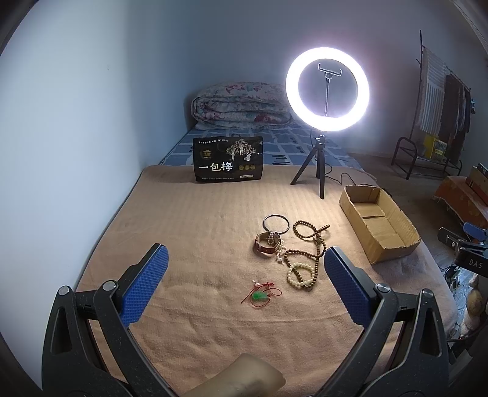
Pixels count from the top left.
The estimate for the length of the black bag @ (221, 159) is 233 millimetres.
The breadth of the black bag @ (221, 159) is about 150 millimetres.
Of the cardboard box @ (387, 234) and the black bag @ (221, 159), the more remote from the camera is the black bag.
